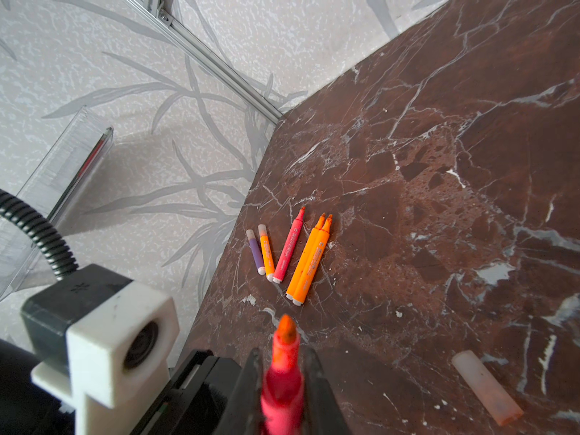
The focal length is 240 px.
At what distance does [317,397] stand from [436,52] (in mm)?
412

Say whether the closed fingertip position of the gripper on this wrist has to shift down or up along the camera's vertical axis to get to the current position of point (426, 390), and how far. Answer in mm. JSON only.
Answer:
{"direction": "down", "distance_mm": 70}

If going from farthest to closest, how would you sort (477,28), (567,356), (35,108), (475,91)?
(35,108)
(477,28)
(475,91)
(567,356)

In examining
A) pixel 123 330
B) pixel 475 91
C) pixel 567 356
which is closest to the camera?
pixel 123 330

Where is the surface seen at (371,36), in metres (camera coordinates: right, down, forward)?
(0.155, -0.326, 0.481)

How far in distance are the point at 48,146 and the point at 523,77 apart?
0.757m

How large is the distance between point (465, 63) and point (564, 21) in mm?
74

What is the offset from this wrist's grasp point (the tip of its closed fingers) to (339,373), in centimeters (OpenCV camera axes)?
(5.4, 9.3, 14.9)

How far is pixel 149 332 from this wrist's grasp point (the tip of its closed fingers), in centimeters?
5.1

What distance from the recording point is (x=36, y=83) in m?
0.475

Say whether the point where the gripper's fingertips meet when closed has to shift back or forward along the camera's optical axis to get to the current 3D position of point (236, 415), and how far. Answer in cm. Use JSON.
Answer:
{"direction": "back", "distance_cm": 3.3}

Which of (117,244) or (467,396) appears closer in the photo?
(467,396)

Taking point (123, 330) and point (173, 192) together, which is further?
point (173, 192)

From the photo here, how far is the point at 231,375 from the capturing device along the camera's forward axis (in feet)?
0.473

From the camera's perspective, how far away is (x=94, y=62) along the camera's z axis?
0.529 metres

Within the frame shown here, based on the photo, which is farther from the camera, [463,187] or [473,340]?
[463,187]

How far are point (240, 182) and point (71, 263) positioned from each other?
63.2cm

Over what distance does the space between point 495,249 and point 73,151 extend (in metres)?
0.611

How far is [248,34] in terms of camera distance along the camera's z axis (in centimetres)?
56.9

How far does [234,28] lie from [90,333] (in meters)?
0.670

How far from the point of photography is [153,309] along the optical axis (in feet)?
0.304

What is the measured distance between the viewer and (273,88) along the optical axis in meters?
0.693

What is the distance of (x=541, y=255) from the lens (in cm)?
17.3

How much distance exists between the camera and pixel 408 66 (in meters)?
0.369

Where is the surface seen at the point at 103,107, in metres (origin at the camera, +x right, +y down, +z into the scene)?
(-0.424, -0.233, 0.538)

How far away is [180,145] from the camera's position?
630 mm

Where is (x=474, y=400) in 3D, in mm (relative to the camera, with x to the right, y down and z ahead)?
(121, 113, 166)
